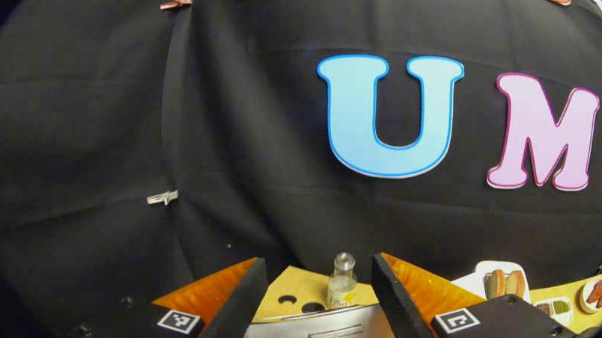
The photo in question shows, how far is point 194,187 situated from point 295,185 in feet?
1.15

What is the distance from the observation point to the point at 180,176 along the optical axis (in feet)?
2.34

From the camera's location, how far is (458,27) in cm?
35.7

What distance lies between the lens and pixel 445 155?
0.46 meters

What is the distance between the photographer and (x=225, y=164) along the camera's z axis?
678 millimetres

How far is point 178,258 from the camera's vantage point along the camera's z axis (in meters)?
0.73

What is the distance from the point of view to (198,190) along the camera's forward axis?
2.365ft

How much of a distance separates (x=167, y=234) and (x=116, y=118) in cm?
45.5

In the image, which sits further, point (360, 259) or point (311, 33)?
point (360, 259)

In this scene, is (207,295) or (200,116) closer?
(207,295)

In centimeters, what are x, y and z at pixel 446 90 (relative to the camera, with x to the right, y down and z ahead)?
(30.9, -18.7, 41.7)

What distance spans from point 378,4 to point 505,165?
0.52 metres

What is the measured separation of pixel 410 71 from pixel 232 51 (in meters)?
0.47

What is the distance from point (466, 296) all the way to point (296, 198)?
1.799 ft

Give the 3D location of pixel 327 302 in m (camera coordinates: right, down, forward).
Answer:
(0.062, 0.394, 0.530)

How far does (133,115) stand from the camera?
574 millimetres

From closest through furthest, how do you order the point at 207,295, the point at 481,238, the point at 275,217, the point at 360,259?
the point at 207,295, the point at 481,238, the point at 360,259, the point at 275,217

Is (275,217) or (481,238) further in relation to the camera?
(275,217)

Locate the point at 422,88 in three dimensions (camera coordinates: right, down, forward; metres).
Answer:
(0.257, -0.193, 0.436)

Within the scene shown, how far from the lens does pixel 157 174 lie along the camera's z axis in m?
0.67

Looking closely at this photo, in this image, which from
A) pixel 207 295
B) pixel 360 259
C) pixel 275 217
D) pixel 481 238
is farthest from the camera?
pixel 275 217

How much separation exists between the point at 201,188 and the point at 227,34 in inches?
21.36

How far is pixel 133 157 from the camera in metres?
0.60
